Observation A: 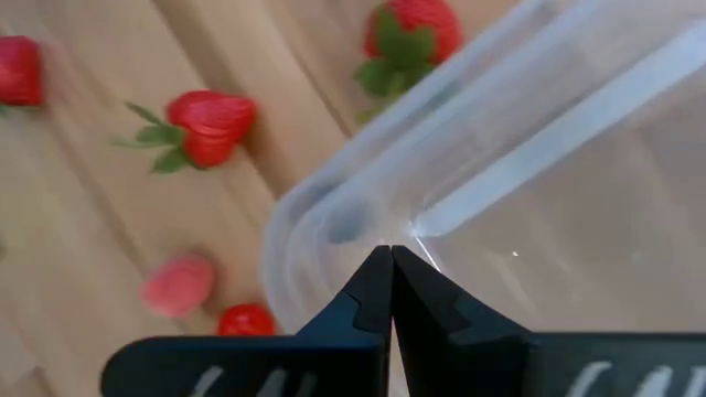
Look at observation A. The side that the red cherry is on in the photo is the left.
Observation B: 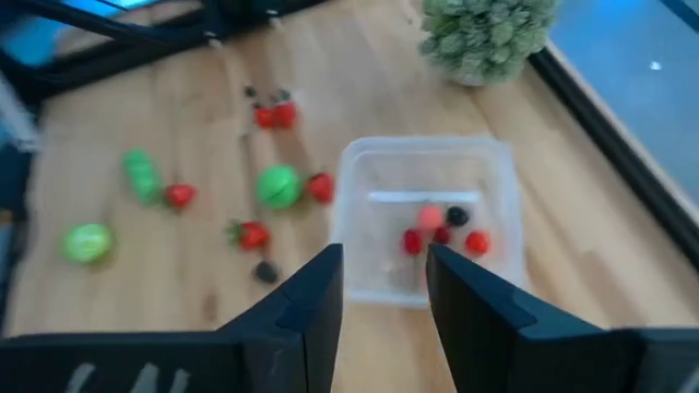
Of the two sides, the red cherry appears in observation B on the right.
